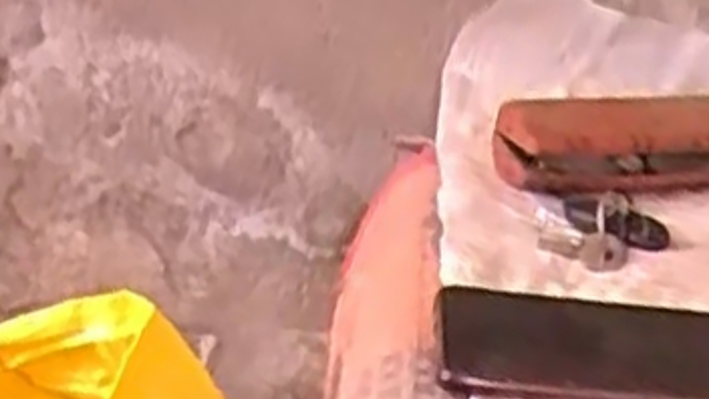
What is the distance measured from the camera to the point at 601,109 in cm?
73.3

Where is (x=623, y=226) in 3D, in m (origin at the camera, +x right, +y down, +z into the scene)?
(0.142, 0.015, 0.687)

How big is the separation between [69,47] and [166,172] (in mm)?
100

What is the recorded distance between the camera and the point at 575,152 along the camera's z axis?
712 millimetres

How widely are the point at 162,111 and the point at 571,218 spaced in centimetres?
29.0

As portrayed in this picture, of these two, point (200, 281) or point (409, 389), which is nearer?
point (409, 389)

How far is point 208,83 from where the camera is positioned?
2.745ft

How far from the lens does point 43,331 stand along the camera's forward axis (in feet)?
2.196

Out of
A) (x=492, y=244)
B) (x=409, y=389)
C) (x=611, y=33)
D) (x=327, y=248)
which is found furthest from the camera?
(x=327, y=248)

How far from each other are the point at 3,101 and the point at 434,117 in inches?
10.68

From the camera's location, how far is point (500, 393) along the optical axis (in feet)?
1.782

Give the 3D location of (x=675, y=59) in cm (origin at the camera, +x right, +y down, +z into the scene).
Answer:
(19.6, -8.5, 78.7)

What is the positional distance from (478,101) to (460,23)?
0.163 ft

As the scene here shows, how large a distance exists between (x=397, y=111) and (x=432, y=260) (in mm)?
194

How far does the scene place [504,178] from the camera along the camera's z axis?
0.734 metres

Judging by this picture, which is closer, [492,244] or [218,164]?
[492,244]

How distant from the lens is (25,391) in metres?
0.706

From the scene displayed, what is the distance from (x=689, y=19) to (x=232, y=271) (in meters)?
0.347

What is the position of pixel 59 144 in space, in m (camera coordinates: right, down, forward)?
(-0.187, -0.036, 0.867)

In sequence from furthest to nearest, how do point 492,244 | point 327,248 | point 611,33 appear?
point 327,248 → point 611,33 → point 492,244

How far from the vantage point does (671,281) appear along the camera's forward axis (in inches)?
25.82

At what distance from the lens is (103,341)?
670 mm

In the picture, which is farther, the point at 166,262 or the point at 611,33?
the point at 166,262
